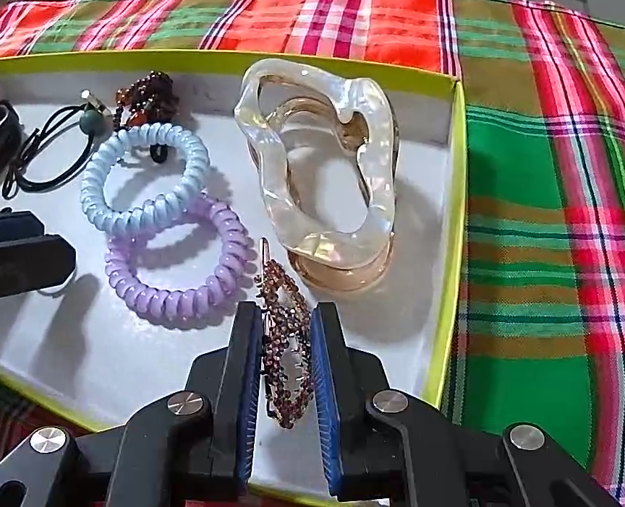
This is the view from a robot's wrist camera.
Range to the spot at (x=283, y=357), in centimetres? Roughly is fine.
12
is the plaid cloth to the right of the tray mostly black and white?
no, mostly green and red/pink
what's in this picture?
A gripper's black jaws with blue pads close around a sparkly beaded hair accessory in a white tray with a yellow-green rim, alongside coil hair ties and other accessories, on a colorful plaid cloth.
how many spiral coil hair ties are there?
two
